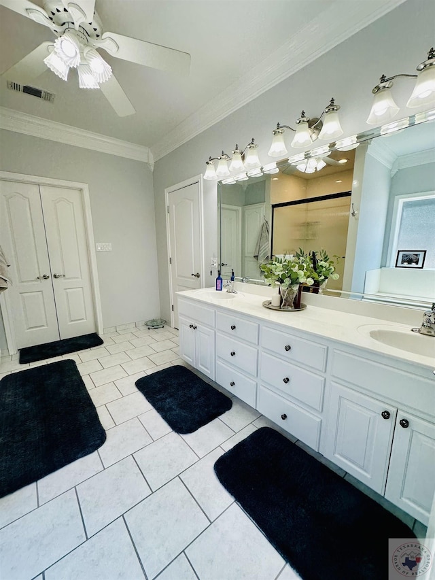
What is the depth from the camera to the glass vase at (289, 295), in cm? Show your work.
Edge pixels: (289, 285), (289, 309)
Actual size across the line of sight ~ 18.6 cm
Size in pixels = 309 - 285 = 24 px
Focal length ~ 230 px
Distance from the camera = focal length * actual size / size in pixels = 230 * 18.6 / 24 = 178.2 cm
